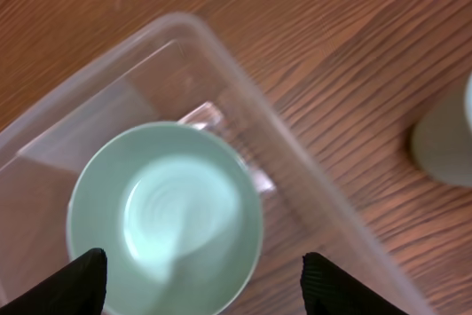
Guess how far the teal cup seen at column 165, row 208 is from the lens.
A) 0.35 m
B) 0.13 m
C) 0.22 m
C)

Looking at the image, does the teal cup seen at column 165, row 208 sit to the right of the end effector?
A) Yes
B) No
B)

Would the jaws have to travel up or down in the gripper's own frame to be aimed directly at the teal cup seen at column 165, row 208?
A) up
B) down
B)

